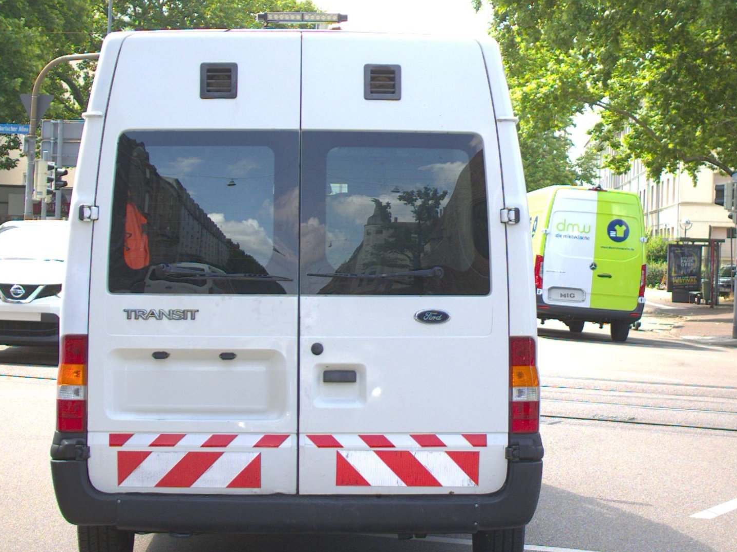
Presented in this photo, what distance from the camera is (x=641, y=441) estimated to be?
13073 millimetres

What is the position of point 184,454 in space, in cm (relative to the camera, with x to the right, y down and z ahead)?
(-71, 68, 674)

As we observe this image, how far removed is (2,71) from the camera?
183ft

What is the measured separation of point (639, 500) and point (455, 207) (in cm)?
219

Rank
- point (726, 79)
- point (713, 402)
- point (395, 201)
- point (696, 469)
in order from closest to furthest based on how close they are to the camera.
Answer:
point (395, 201) → point (696, 469) → point (713, 402) → point (726, 79)

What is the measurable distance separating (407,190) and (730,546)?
2475mm

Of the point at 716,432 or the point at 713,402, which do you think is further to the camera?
the point at 713,402

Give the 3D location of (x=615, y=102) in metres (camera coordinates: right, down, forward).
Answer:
(8.75, -6.11, 62.01)

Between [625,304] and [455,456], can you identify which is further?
[625,304]

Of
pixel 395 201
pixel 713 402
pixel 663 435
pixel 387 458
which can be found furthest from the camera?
pixel 713 402

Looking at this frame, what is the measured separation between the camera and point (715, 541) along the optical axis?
8815 millimetres

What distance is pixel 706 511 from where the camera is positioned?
32.4ft

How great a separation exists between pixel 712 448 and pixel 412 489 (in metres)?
6.44

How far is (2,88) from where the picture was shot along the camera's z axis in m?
53.1

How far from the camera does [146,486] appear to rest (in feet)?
22.1

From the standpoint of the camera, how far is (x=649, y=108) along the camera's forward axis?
61.9 m

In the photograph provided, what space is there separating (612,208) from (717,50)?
79.5 feet

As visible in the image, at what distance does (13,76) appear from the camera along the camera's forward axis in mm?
53198

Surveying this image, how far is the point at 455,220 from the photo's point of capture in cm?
933

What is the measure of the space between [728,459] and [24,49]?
145 ft

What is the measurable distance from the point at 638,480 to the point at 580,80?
47.9 m

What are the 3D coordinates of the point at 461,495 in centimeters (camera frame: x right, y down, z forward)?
(36, 84, 676)
